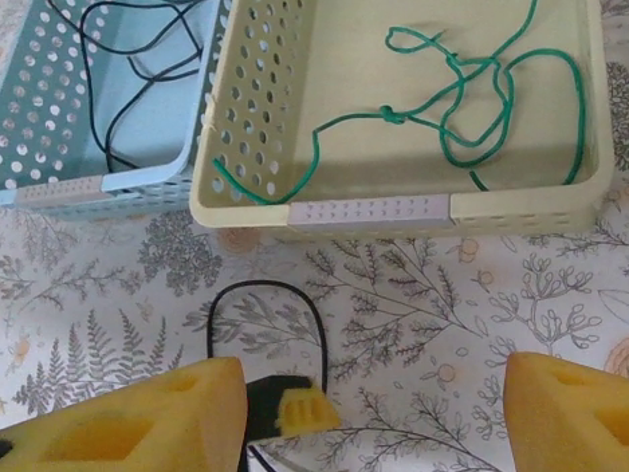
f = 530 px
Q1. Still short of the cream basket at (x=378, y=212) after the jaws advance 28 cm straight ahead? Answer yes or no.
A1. no

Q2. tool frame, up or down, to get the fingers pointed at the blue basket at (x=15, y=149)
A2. down

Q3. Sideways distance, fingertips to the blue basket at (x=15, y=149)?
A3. left: 27.5 cm

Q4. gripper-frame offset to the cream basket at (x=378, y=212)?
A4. right: 0.4 cm; down: 3.9 cm; forward: 13.5 cm

